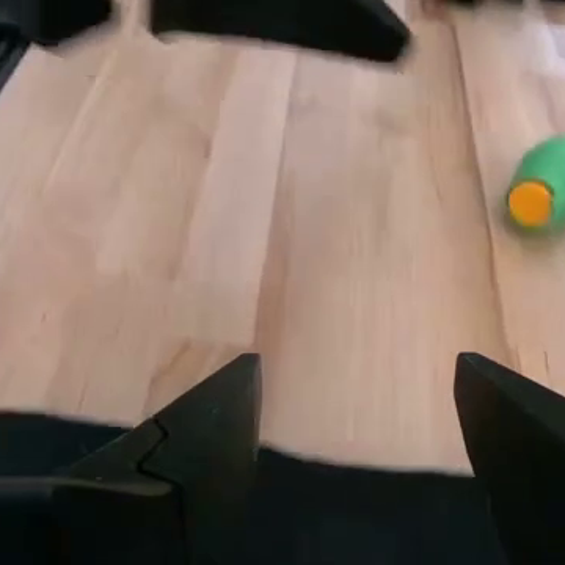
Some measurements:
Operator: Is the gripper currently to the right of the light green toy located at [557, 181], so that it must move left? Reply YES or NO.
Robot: NO
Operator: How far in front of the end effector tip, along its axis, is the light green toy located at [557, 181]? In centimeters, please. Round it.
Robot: 21 centimeters
